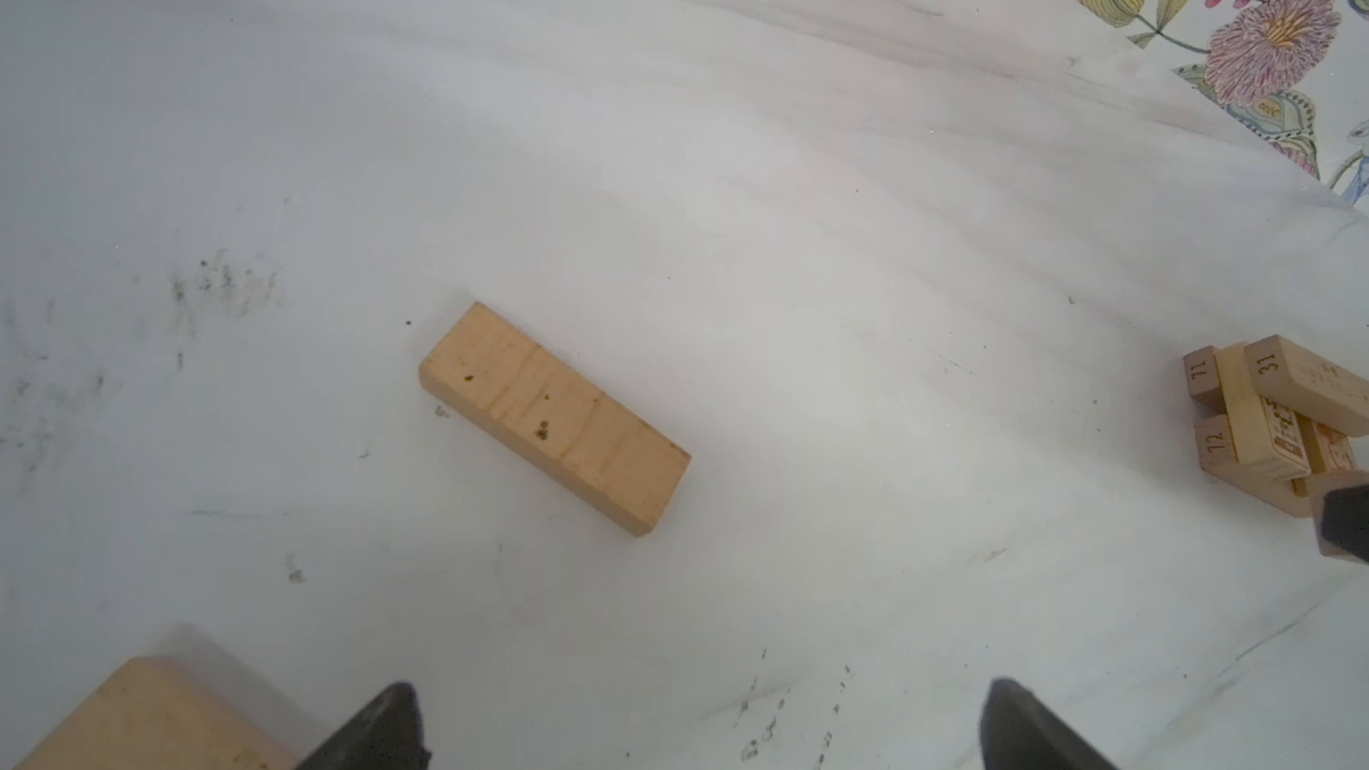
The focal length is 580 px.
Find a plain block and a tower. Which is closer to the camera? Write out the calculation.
Plain block: at (553, 418), depth ≈ 16.1 cm
Tower: at (1279, 423), depth ≈ 27.7 cm
Comparison: 16.1 < 27.7
Answer: plain block
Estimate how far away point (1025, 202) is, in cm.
31.3
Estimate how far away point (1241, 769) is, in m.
0.231
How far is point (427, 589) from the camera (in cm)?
14.8
